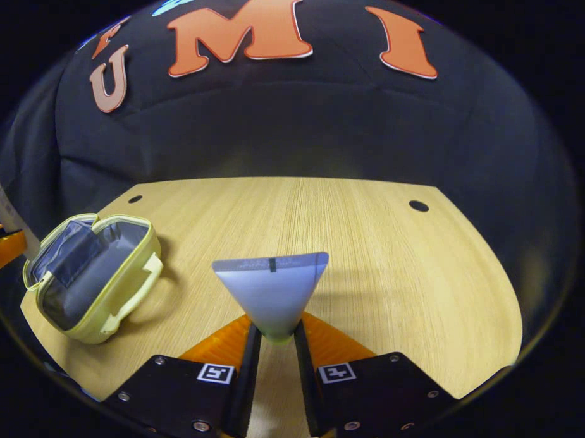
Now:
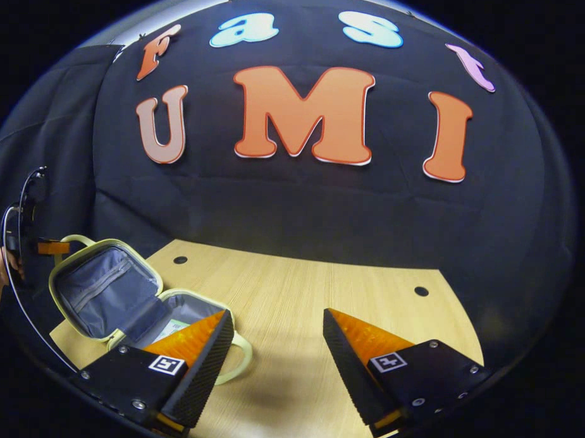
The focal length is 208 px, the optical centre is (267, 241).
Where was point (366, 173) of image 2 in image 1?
[312, 65]
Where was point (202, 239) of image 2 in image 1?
[159, 176]
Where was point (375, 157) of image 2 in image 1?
[317, 49]
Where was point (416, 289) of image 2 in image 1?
[411, 203]
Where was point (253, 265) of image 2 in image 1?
[207, 190]
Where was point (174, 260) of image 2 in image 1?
[130, 200]
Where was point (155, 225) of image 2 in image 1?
[116, 174]
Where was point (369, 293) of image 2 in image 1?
[347, 203]
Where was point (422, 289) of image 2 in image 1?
[419, 203]
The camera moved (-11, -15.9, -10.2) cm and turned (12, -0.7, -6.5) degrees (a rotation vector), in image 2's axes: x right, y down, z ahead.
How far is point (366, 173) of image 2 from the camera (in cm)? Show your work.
Same point in image 1: (312, 65)
Lens distortion: too large to triangulate
Estimated depth ≈ 48.2 cm
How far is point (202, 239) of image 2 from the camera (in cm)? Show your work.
Same point in image 1: (159, 176)
Lens distortion: too large to triangulate
Estimated depth ≈ 82.0 cm
